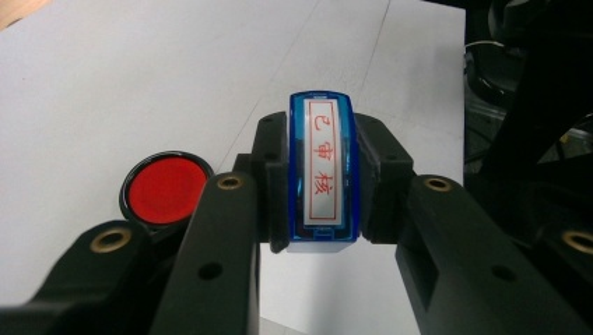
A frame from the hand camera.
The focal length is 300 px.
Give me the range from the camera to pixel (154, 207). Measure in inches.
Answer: 8.5
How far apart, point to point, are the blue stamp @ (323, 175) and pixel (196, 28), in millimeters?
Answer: 334
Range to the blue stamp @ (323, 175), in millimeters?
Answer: 99
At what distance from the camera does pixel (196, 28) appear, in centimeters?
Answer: 35.8
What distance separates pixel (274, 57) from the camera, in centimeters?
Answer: 33.8
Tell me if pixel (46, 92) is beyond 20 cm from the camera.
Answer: yes
